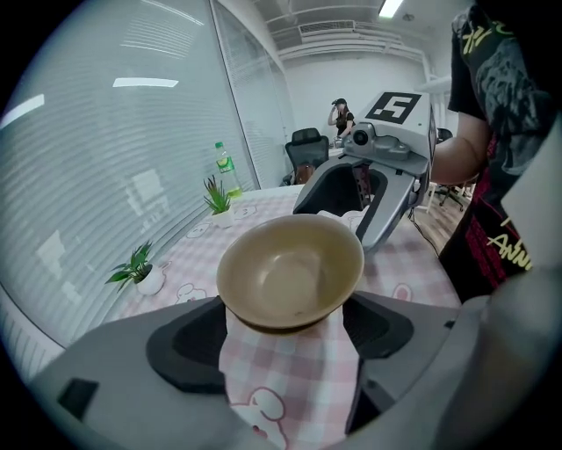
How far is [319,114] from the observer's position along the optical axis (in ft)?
7.207

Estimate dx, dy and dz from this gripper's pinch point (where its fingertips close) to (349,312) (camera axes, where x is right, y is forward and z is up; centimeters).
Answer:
(3.4, -4.0, 0.0)

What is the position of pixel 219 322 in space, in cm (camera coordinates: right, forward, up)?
(-3.8, 6.6, -5.7)

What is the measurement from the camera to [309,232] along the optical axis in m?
0.128

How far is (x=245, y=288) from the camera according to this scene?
0.107m

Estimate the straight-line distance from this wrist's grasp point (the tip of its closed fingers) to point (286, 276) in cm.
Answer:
1.4

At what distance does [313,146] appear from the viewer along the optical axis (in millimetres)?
1461

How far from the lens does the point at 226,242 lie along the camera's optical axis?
0.295 m

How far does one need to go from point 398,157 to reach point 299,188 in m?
0.410

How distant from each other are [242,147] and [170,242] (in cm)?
68.4

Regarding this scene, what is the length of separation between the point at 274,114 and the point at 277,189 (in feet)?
4.350

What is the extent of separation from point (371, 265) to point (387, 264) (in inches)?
0.98

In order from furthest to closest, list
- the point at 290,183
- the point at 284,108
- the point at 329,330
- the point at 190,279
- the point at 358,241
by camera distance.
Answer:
the point at 284,108, the point at 290,183, the point at 190,279, the point at 329,330, the point at 358,241

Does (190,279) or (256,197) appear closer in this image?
(190,279)

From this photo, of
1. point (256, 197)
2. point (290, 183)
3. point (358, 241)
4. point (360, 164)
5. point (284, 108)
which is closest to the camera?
point (358, 241)

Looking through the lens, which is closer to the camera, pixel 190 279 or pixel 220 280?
pixel 220 280

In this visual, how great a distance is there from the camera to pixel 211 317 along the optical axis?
0.059 meters

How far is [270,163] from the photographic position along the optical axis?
44.91 inches

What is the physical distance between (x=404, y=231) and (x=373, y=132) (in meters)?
0.196

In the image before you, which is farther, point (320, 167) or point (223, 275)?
point (320, 167)

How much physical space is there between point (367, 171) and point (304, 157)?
161.3 cm

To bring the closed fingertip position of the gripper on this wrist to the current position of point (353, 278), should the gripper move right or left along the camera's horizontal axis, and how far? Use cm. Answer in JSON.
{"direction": "right", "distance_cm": 3.7}

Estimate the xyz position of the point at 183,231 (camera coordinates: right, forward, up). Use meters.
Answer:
(-0.344, 0.395, -0.014)

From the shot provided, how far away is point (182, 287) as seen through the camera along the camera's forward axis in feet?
0.656

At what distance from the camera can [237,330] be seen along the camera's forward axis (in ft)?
0.436

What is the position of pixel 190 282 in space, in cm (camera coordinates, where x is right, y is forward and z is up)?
(-17.4, 20.9, -10.4)

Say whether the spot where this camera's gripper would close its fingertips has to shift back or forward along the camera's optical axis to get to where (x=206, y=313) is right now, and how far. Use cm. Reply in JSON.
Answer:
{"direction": "back", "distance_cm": 5.4}
